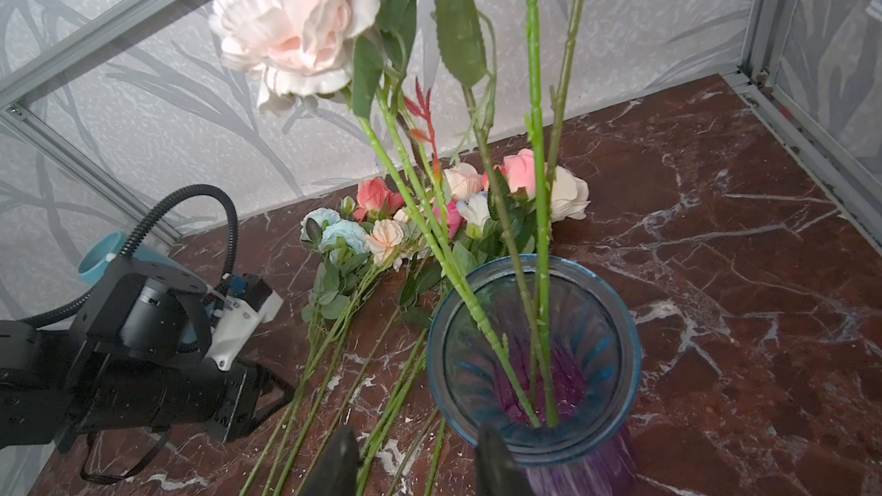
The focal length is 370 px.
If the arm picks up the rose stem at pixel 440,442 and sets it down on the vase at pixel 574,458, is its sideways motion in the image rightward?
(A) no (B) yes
B
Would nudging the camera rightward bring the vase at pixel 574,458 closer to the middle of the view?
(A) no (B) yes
B
